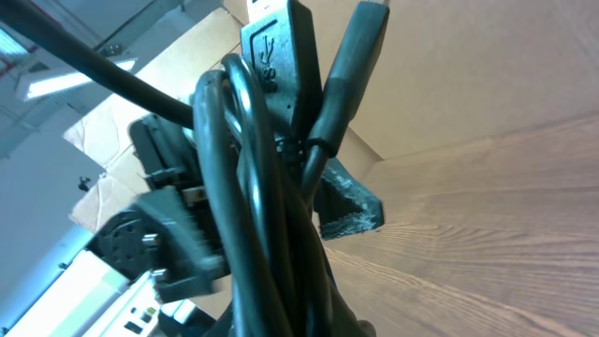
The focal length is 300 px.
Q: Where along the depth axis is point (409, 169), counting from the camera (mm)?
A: 898 mm
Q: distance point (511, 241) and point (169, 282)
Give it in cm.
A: 52.1 cm
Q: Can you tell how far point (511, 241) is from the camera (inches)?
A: 19.0 in
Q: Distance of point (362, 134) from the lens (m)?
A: 1.060 m
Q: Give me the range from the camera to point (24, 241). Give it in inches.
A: 140.6 in
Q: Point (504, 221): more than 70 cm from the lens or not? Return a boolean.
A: false
